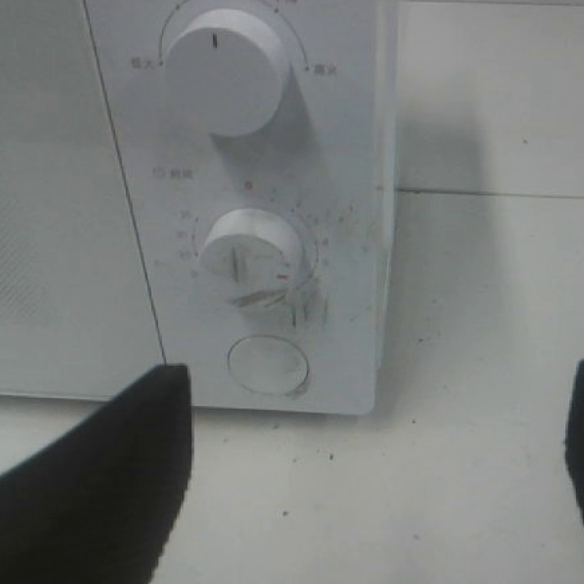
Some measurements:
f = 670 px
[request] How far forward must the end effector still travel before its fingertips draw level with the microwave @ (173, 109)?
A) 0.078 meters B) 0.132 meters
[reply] B
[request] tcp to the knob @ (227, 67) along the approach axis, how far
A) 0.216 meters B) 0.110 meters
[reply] B
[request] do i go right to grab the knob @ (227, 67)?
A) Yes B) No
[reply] B
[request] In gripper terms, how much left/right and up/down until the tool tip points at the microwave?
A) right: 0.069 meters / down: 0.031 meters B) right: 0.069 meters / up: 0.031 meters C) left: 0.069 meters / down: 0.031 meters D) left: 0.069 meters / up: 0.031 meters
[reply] D
